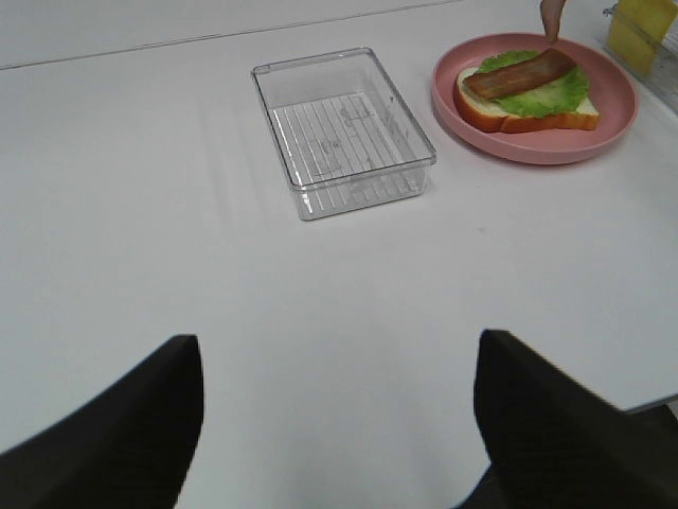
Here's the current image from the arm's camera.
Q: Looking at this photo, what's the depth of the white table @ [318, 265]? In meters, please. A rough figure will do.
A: 0.44 m from the camera.
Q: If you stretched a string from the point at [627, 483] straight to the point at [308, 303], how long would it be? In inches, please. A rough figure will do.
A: I'd say 14 in.
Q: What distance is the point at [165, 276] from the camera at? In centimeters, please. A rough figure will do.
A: It's about 43 cm away.
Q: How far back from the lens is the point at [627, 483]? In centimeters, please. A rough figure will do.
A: 6 cm.
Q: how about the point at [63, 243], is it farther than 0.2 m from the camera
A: yes
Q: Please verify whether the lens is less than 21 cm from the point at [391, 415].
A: no
